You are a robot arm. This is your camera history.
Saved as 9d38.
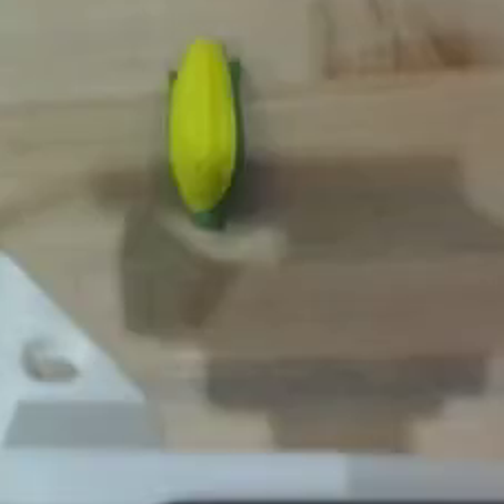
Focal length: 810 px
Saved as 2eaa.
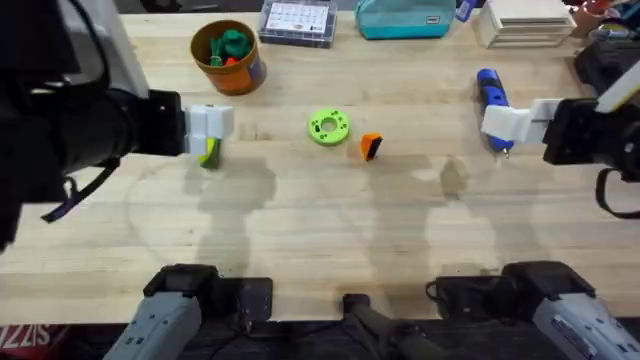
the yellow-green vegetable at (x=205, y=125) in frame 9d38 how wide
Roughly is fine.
~4 cm.
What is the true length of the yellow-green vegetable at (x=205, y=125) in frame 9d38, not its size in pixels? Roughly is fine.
~9 cm.
